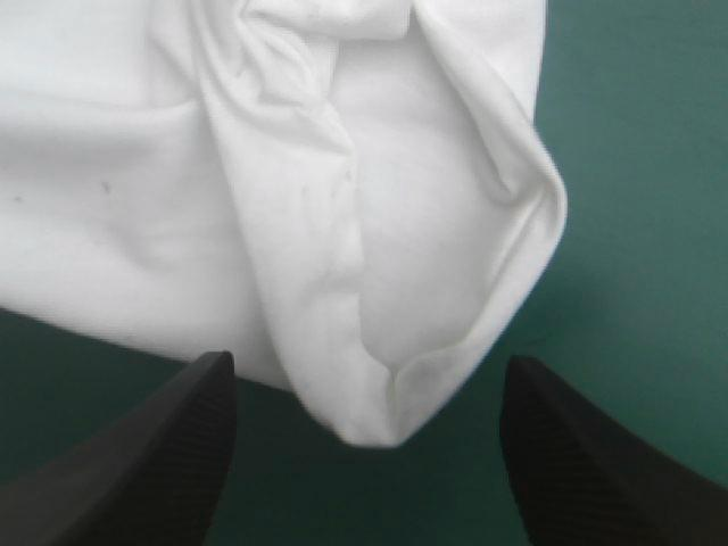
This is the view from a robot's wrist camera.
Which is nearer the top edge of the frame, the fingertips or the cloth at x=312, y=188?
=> The cloth at x=312, y=188 is nearer the top of the frame than the fingertips.
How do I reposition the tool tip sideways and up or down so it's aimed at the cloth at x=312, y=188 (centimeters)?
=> 1.3 centimeters left and 4.0 centimeters up, then it's aligned.
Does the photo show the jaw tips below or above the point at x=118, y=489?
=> The jaw tips appear above the point at x=118, y=489 in the photo.
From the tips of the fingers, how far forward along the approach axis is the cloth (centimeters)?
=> The cloth is 2.4 centimeters ahead.
